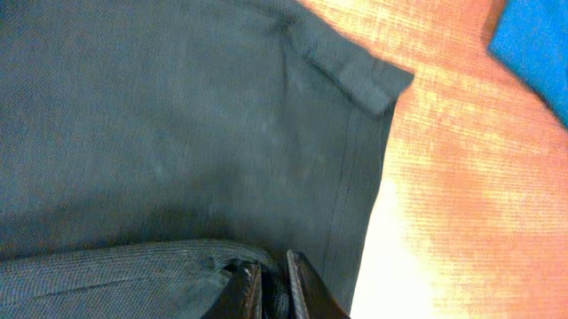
Query: Which thirds line could the black fabric at (196, 110) reach without crossing the centre of the frame: right or left?
A: left
B: right
Result: A
Query: Counting pixel columns from the left edge, does the black fabric at (196, 110) come after the middle column?
A: yes
B: no
Result: B
